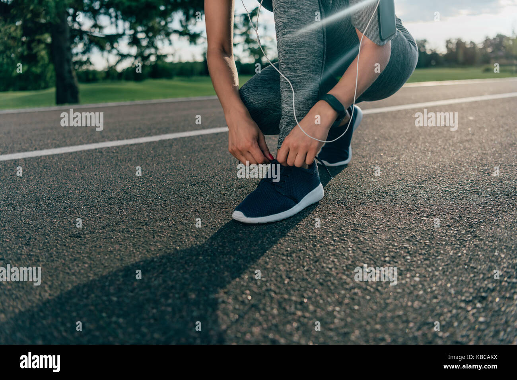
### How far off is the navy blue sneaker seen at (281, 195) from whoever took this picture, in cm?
Approximately 125.8 centimeters.

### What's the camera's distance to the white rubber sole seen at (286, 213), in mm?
Approximately 1244 millimeters.

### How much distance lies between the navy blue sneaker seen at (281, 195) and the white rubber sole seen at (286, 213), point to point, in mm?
Approximately 42 millimeters.

